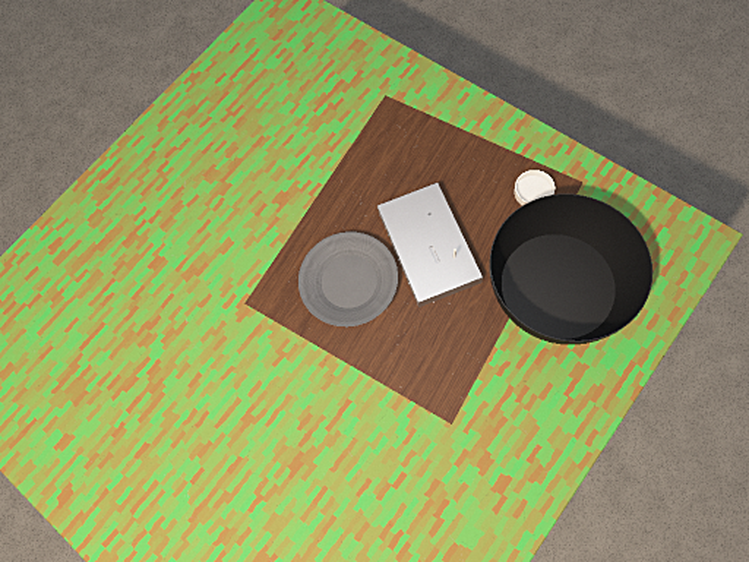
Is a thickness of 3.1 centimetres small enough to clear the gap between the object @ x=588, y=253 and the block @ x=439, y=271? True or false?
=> False
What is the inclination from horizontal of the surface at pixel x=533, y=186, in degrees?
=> 0 deg
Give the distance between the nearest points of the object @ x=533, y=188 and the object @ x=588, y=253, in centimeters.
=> 3.8 centimetres
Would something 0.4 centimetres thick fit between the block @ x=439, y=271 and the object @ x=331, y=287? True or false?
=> True
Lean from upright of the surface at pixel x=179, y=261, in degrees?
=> 90 deg
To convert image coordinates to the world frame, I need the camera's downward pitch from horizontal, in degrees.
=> 70 deg
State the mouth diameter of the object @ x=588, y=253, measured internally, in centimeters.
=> 22.9 centimetres
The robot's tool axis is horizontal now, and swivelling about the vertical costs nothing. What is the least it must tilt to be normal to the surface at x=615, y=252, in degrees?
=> 22 deg
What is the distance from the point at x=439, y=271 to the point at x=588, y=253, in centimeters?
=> 24.7 centimetres
